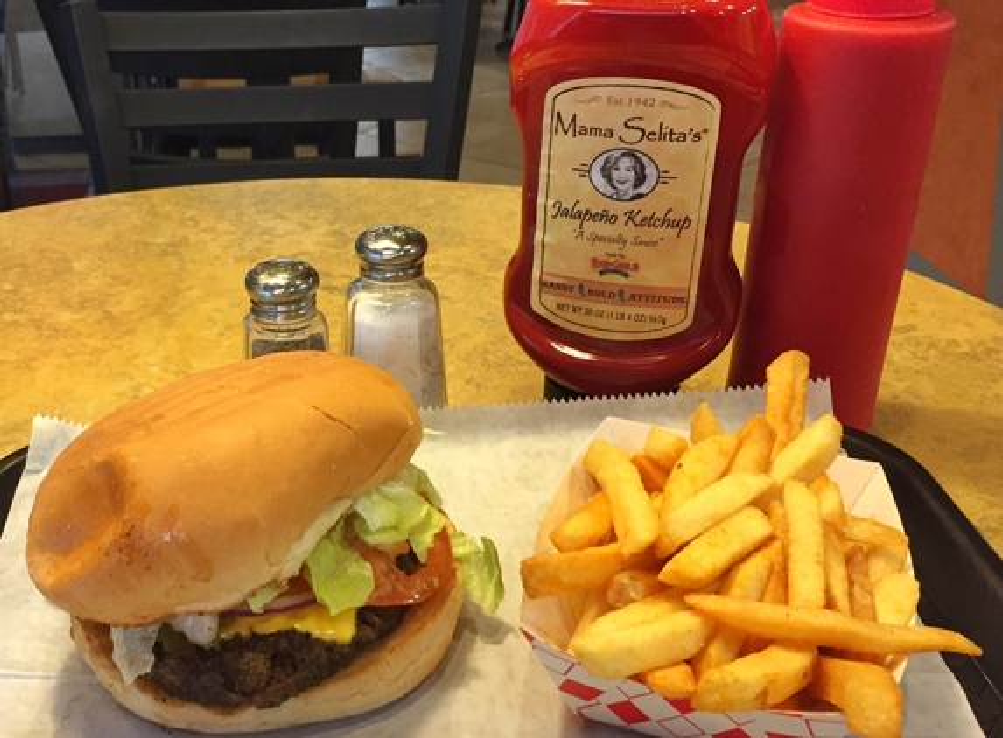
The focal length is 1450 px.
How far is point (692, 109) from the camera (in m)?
0.47
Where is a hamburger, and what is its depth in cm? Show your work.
Location: (258, 548)
Endpoints: (27, 544), (492, 548)
Size in the image = √((492 − 27)² + (548 − 544)²) = 465 px
Actual size ≈ 12.7 cm
Distance = focal length × actual size ÷ size in the image = 1450 × 12.7 ÷ 465 = 39.6 cm
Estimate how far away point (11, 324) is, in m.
0.57
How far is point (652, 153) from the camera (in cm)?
47.4
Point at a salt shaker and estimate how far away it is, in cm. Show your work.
Location: (398, 312)
Endpoints: (377, 226), (419, 406)
Size in the image = √((419 − 377)² + (406 − 226)²) = 185 px
Actual size ≈ 6.3 cm
Distance = focal length × actual size ÷ size in the image = 1450 × 6.3 ÷ 185 = 49.4 cm
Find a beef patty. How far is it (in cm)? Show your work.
Location: (263, 663)
Endpoints: (146, 677), (399, 623)
Size in the image = √((399 − 146)² + (677 − 623)²) = 259 px
Actual size ≈ 7.0 cm
Distance = focal length × actual size ÷ size in the image = 1450 × 7.0 ÷ 259 = 39.2 cm
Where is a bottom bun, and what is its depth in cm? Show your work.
Location: (301, 707)
Endpoints: (116, 696), (445, 651)
Size in the image = √((445 − 116)² + (696 − 651)²) = 332 px
Actual size ≈ 9.1 cm
Distance = focal length × actual size ÷ size in the image = 1450 × 9.1 ÷ 332 = 39.7 cm
